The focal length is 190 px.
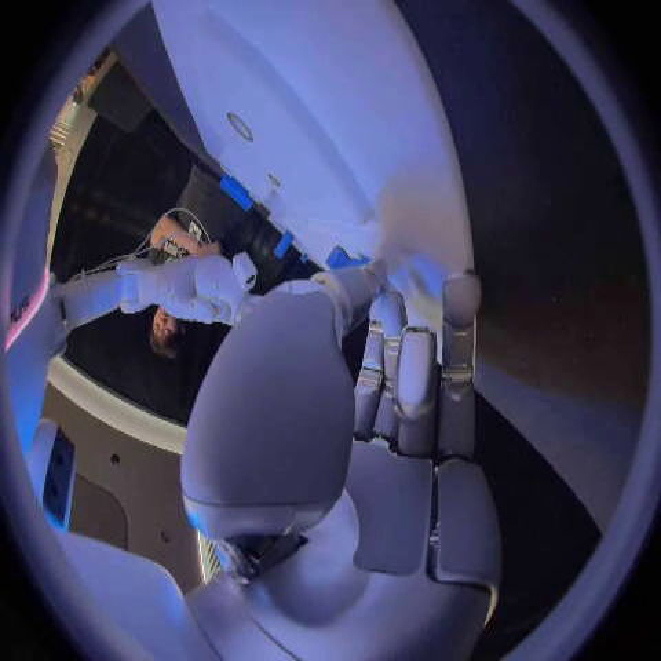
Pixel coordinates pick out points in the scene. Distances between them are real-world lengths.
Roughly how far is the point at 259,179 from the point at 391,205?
145 millimetres

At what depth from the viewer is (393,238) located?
0.10 m

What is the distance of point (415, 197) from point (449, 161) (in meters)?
0.02

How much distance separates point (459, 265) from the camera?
0.07 metres

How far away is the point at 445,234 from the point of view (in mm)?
65

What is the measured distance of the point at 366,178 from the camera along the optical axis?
0.234 ft

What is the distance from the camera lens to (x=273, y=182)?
137mm

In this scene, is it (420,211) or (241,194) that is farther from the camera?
(241,194)

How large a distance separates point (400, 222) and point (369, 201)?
17 mm

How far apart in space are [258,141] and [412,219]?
98 millimetres

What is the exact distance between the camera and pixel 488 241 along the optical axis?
1.98 inches

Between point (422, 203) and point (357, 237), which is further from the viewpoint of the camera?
point (357, 237)

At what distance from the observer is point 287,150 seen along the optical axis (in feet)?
0.26

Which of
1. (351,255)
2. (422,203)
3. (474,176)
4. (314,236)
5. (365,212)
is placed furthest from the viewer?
(314,236)

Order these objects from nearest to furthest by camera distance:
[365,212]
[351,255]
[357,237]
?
[365,212]
[357,237]
[351,255]

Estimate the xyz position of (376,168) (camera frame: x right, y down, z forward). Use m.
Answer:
(0.018, -0.052, 0.063)

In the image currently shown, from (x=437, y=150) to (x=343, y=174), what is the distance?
0.05m

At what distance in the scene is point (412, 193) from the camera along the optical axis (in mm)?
61

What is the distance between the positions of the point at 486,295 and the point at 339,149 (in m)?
0.09

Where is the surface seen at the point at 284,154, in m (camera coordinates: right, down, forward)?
(-0.027, -0.079, 0.084)

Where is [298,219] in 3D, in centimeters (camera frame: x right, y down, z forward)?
(-3.8, -10.0, 19.1)

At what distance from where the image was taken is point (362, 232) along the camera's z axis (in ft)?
0.38

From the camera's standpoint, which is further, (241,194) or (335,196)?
(241,194)
